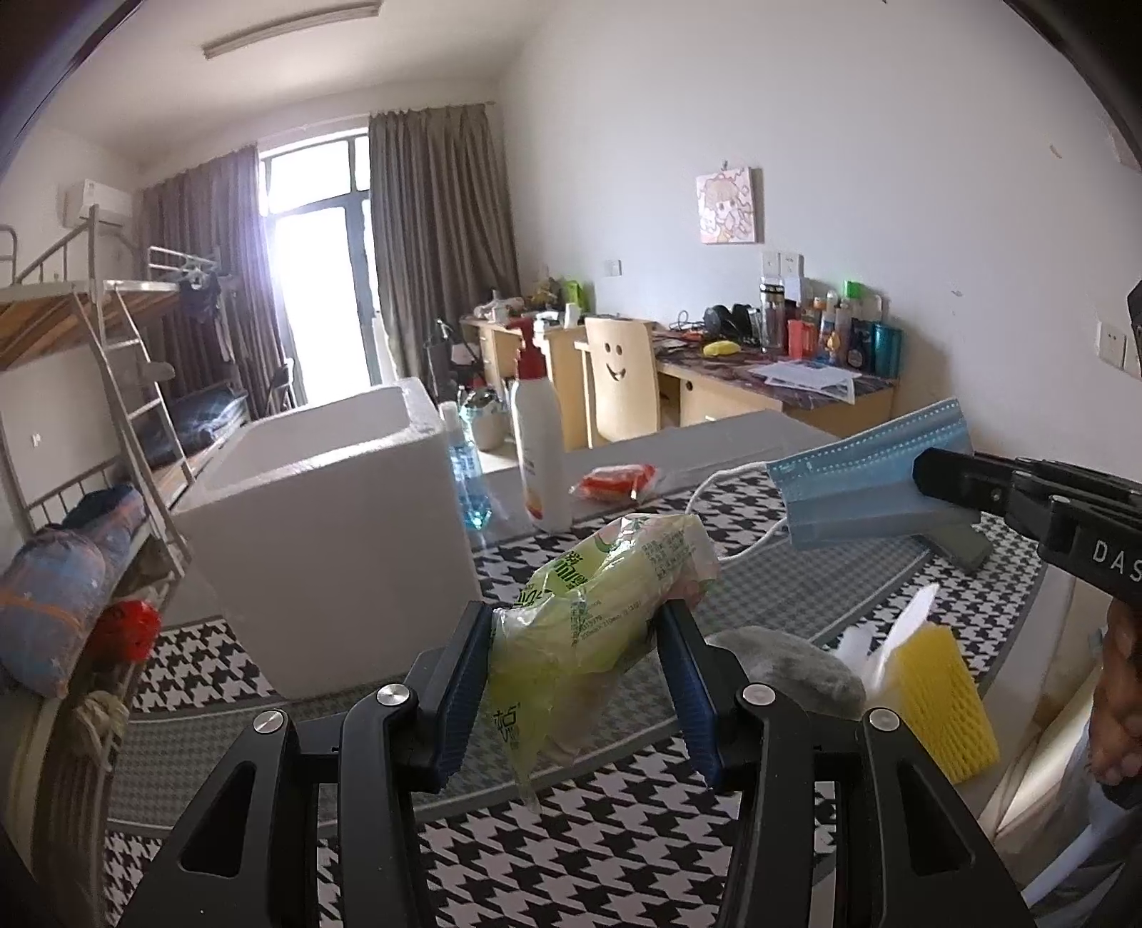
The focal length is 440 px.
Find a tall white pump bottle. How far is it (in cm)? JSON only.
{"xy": [547, 457], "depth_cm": 38.7}
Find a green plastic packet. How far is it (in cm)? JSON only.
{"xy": [593, 629], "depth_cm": 10.4}
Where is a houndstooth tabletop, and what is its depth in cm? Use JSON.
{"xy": [643, 857], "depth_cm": 15.8}
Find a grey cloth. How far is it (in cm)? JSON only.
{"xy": [793, 672], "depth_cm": 21.5}
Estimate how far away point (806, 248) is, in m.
1.10
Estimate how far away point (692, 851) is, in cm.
15.7
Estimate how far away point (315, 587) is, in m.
0.22
